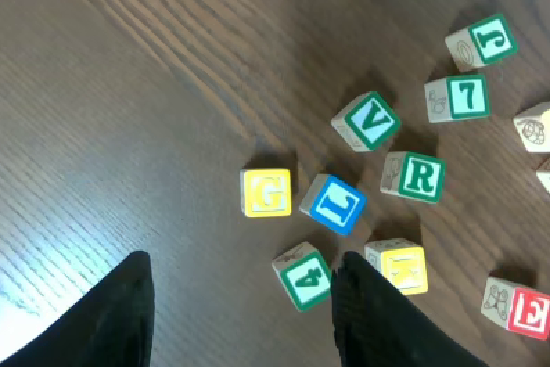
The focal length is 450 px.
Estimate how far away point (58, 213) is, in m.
0.31
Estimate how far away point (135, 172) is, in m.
0.31
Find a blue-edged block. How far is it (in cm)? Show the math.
Position in the image: (334, 202)
Edges: (321, 224), (345, 183)
Apparent size = √((345 - 321)² + (224 - 183)²) = 48 px
Real size ≈ 3.1 cm
Distance from the camera = focal length · real size / apparent size = 450 · 3.1 / 48 = 29.1 cm
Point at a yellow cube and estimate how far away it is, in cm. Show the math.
Position in the image: (266, 189)
Edges: (241, 193), (290, 193)
Apparent size = 290 - 241 = 49 px
Real size ≈ 3.1 cm
Distance from the camera = focal length · real size / apparent size = 450 · 3.1 / 49 = 28.5 cm
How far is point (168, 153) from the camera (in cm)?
31.7
